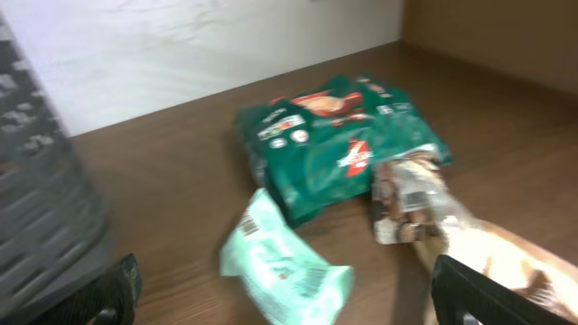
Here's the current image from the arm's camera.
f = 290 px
**If you're looking at the mint packet located at 284,265 in the image and want to look at the brown-and-beige packet located at 411,195 next, which way do you shift your gaze, left or right?
1) left 2) right**
2

**With y growing downward, would a filter keeping objects whose y is greater than the y of the brown-and-beige packet located at 411,195 keep the mint packet located at 284,265?
1) no 2) yes**
2

**If the mint packet located at 284,265 is nudged a bit to the left in the camera view, does the horizontal gap between it and the brown-and-beige packet located at 411,195 shrink?
1) yes 2) no**
2

